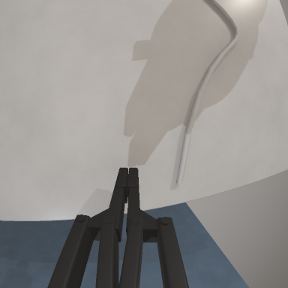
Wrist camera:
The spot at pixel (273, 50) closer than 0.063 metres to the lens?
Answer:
nope
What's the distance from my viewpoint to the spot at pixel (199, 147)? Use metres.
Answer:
roughly 0.149 metres
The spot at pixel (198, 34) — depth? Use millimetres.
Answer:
roughly 130 millimetres
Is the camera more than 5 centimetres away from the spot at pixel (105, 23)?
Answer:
yep
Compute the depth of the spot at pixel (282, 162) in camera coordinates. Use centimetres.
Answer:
roughly 17.1 centimetres
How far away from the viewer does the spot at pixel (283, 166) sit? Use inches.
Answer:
roughly 6.8 inches
